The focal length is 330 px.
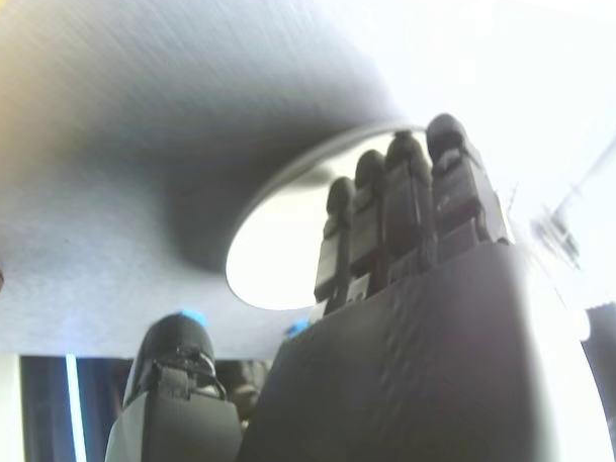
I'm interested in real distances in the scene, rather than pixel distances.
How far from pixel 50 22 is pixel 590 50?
0.937 ft

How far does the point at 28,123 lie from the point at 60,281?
0.120 m

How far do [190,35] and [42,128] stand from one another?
0.063 m

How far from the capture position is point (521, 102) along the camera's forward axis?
0.750 ft

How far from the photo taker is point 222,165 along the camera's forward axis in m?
0.177

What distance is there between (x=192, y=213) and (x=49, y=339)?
0.565ft

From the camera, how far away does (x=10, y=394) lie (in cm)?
44.7

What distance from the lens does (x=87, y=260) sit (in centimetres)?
20.2

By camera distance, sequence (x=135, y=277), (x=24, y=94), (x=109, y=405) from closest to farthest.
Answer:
(x=24, y=94), (x=135, y=277), (x=109, y=405)

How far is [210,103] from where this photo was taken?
14.4 cm

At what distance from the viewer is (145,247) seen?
21.1cm

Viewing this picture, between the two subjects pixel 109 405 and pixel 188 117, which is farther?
pixel 109 405

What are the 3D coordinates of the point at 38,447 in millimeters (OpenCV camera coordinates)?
(-343, 276, 431)

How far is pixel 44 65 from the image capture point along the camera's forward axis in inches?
4.35

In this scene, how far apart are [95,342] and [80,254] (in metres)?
0.147

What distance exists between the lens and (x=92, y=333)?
0.926ft

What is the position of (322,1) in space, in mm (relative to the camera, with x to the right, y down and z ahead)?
(5, -84, 124)

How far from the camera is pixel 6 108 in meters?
0.117

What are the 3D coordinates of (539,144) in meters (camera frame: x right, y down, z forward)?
(0.213, -0.080, 0.293)

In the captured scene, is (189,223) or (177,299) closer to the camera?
(189,223)

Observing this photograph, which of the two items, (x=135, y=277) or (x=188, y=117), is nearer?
(x=188, y=117)

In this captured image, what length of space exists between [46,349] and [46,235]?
0.161 metres

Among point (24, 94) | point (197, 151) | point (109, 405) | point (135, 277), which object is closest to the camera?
point (24, 94)
